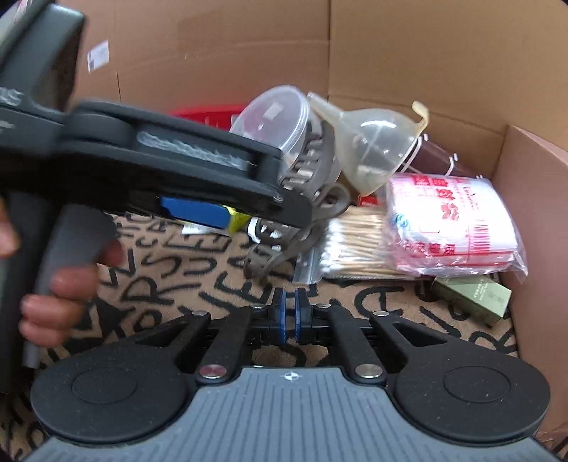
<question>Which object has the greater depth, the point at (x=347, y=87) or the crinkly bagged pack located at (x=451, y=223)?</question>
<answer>The point at (x=347, y=87)</answer>
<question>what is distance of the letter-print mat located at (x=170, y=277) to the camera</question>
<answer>Approx. 19.3 centimetres</answer>
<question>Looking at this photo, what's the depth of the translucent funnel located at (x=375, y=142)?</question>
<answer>Approx. 21.9 centimetres</answer>
